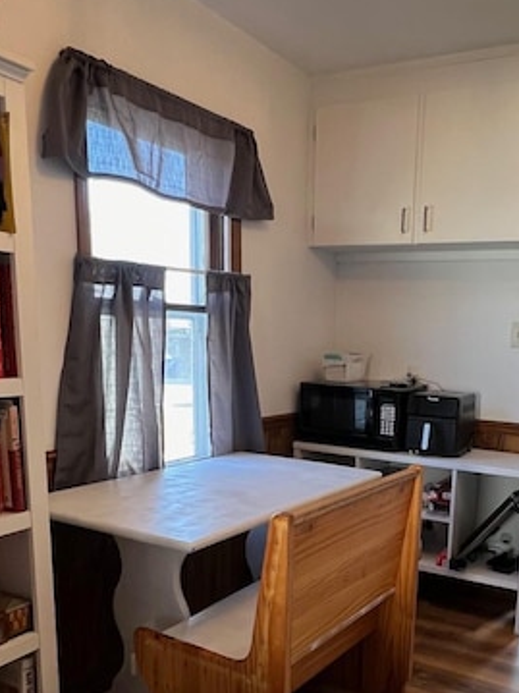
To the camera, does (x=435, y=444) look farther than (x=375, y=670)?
Yes

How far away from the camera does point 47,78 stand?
222cm

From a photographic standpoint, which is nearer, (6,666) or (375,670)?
(6,666)

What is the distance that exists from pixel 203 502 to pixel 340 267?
192 centimetres

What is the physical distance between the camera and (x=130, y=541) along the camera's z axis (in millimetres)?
1933

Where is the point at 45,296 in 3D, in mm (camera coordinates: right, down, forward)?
(-636, -116, 2168)

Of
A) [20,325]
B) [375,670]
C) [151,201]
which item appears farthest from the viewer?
[151,201]

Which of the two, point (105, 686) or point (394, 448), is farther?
point (394, 448)

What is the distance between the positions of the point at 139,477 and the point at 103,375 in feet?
1.26

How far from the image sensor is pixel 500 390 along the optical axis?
2982mm

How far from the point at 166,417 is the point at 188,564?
591 millimetres

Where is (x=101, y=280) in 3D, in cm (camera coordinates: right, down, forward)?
(-49, -18, 228)

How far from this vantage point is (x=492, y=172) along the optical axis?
2.76 meters

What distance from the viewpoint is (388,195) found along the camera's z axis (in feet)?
10.0

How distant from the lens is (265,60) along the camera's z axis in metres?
3.05

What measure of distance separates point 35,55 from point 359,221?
4.85 ft

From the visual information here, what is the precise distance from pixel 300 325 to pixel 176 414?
0.92 meters

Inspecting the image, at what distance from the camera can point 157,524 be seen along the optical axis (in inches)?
68.5

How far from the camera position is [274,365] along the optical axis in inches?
123

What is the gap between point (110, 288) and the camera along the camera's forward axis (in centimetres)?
230

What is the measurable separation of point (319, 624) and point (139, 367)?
1.16m

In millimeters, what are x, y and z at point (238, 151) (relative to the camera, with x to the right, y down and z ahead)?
(-48, -749, 2845)

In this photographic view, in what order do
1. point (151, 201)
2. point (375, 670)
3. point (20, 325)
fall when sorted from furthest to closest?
point (151, 201)
point (375, 670)
point (20, 325)
